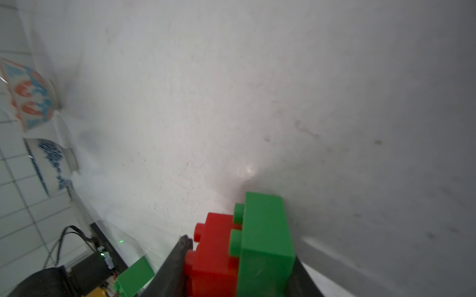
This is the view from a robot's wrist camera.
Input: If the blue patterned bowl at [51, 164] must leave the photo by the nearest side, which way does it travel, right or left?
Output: Left
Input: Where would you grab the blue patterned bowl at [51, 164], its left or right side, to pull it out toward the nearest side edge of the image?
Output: Left
